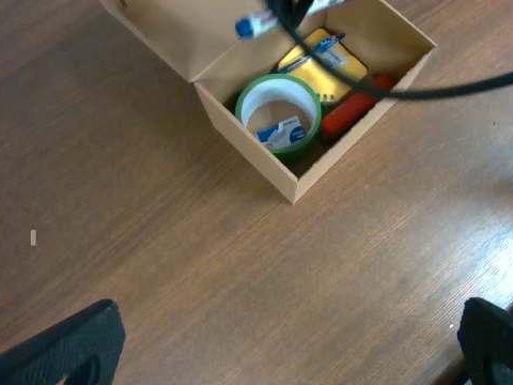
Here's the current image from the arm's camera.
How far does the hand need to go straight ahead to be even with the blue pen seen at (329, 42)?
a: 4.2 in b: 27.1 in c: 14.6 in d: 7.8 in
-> c
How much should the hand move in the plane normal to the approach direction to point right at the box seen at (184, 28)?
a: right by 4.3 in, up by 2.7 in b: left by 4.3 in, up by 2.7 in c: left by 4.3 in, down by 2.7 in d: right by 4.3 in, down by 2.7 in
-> b
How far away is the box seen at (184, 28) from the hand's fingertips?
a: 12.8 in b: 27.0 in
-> a
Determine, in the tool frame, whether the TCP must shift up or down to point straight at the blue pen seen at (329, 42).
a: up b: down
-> a
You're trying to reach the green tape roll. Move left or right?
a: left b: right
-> a
